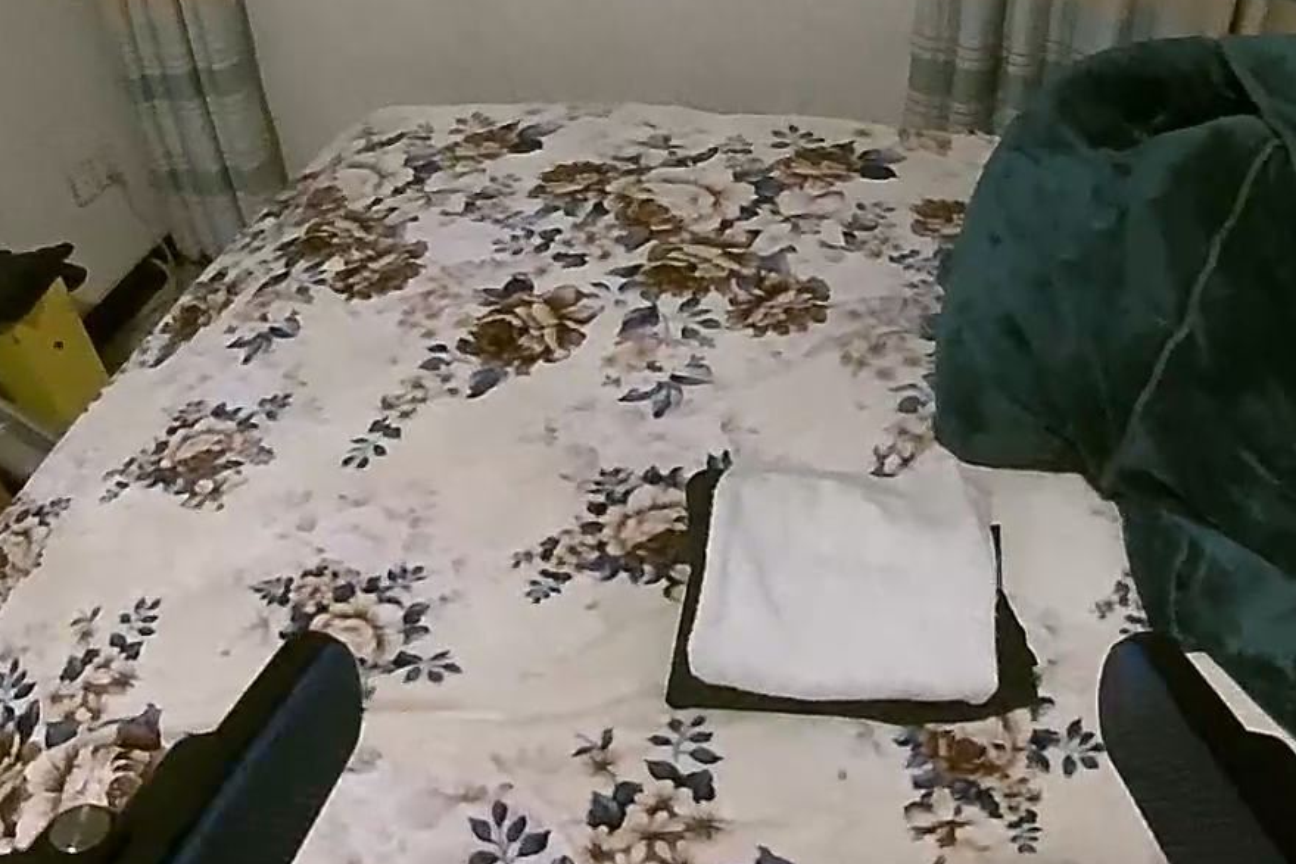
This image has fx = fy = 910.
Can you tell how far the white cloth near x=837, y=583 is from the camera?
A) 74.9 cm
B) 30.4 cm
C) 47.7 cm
A
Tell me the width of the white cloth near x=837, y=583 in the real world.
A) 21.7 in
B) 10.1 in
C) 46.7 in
B
